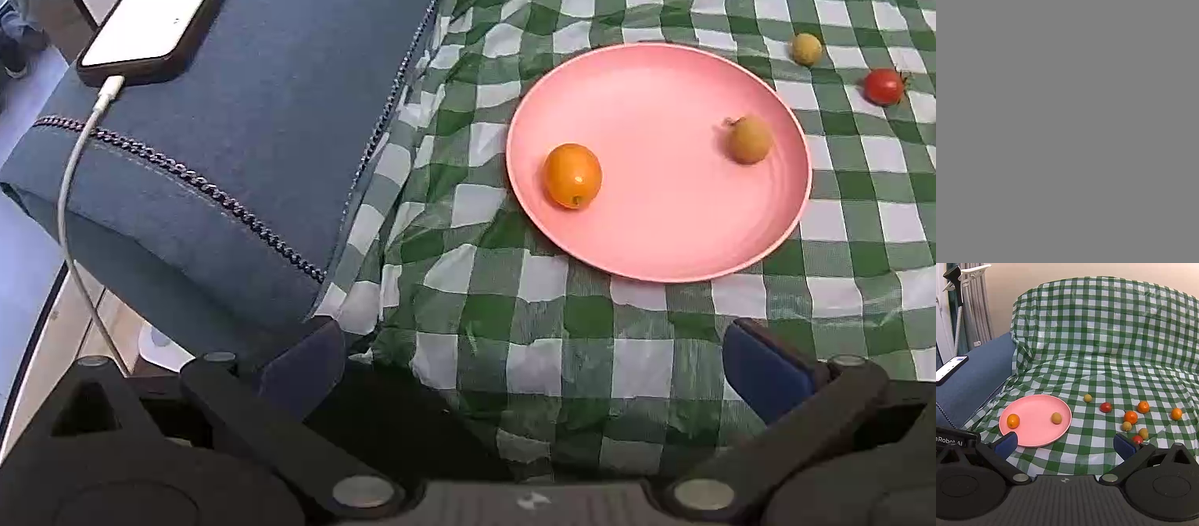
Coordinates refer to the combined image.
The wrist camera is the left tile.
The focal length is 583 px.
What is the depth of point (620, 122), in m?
0.411
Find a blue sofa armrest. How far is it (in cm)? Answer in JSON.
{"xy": [278, 98], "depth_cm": 28.8}
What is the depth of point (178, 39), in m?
0.249
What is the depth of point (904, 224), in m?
0.345
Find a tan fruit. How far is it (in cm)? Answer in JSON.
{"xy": [748, 139], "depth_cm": 37.6}
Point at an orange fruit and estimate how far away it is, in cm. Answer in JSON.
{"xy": [572, 174], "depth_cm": 35.6}
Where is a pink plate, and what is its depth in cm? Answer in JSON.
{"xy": [661, 222], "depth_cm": 36.1}
